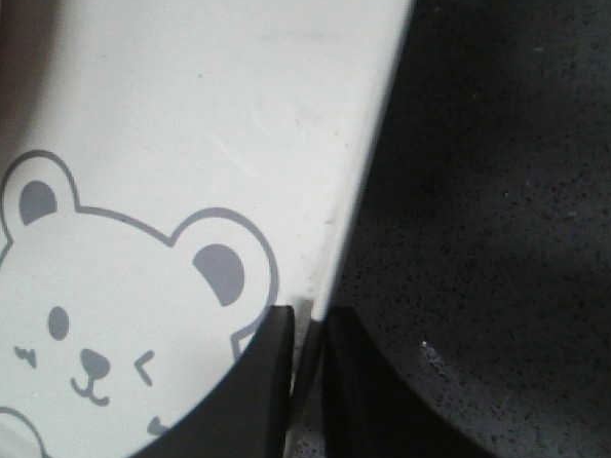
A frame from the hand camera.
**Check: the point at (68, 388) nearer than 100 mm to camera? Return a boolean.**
False

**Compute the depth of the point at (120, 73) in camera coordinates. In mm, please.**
Roughly 160 mm from the viewpoint.

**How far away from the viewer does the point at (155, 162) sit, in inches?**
The point at (155, 162) sits about 6.2 in away.

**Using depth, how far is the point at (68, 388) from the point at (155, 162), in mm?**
The distance is about 83 mm.

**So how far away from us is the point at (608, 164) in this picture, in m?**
0.189 m or so.

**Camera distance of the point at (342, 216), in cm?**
The camera is 13.7 cm from the point at (342, 216).

